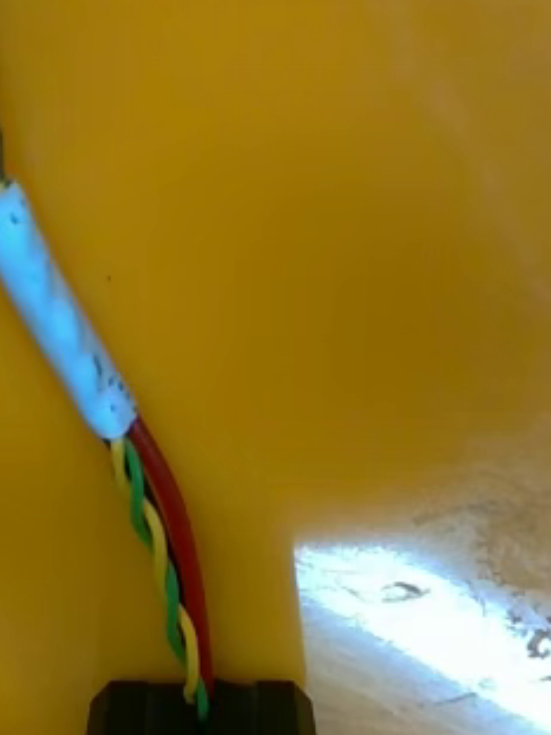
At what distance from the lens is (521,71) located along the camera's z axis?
0.233 ft

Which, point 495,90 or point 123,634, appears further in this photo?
point 123,634

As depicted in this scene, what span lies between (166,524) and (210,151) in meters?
0.037

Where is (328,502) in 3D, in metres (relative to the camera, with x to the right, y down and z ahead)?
(0.005, 0.013, 0.091)

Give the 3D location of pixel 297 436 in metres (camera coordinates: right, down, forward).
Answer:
(0.002, 0.006, 0.087)

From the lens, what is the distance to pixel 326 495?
91mm

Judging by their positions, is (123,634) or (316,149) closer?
(316,149)

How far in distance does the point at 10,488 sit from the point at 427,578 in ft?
0.137

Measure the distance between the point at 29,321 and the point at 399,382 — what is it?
0.033 metres

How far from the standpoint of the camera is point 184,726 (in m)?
0.099

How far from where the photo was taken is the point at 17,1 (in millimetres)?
65

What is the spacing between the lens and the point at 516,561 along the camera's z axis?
9.6 cm

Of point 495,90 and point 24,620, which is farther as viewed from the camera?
point 24,620

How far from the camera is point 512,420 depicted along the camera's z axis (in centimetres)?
8.8

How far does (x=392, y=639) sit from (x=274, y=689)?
14mm

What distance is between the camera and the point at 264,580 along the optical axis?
9.5 centimetres

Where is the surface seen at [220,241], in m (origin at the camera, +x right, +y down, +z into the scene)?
(-0.005, -0.011, 0.076)

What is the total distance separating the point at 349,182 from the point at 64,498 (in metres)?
0.040

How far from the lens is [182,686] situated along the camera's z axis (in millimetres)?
102

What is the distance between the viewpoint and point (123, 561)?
93 millimetres

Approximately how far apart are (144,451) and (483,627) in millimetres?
41
